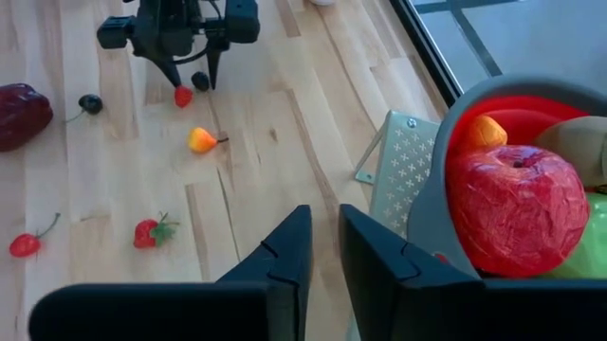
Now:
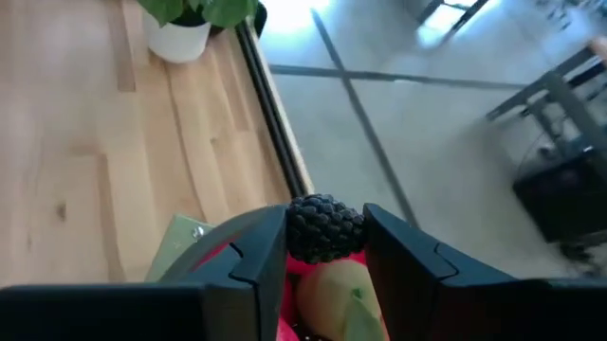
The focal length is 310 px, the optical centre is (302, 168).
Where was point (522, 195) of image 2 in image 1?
out of view
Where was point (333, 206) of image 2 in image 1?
moved
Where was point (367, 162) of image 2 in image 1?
hidden
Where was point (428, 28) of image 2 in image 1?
out of view
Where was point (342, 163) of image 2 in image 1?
hidden
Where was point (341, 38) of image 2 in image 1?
out of view
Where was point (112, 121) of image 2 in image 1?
[289, 62]
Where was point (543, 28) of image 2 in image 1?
out of view
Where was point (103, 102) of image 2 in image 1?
[279, 48]
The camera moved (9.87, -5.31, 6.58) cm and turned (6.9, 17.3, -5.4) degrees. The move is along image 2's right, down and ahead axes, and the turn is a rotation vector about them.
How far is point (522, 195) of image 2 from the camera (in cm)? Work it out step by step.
Match in image 1: out of view, so can't triangulate
Estimated depth ≈ 219.0 cm
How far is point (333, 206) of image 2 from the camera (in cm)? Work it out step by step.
Match in image 1: it moved, so can't triangulate
Estimated depth ≈ 10.4 cm
